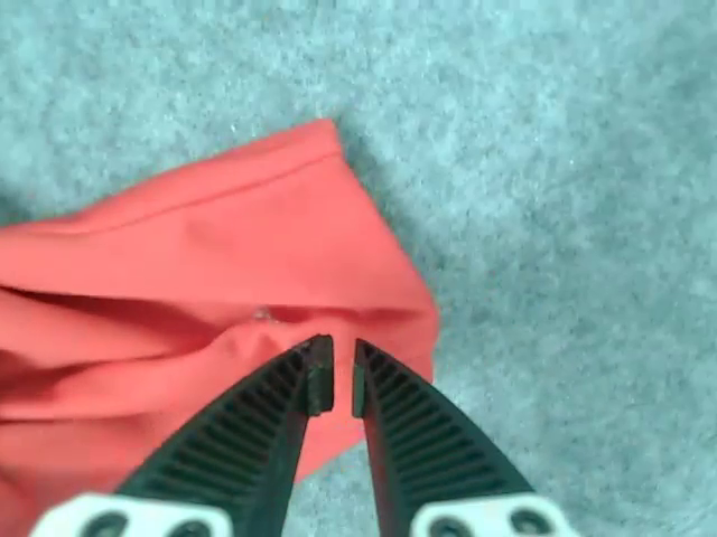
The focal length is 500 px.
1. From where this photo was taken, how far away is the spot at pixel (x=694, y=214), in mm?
Maybe 161 millimeters.
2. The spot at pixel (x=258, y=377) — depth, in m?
That's 0.110 meters.
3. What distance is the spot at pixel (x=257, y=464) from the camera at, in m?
0.087 meters.
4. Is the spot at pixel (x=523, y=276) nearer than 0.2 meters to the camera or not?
Yes.
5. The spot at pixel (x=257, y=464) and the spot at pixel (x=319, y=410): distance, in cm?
Roughly 3.5 centimeters.
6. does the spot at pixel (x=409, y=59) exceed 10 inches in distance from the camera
No.
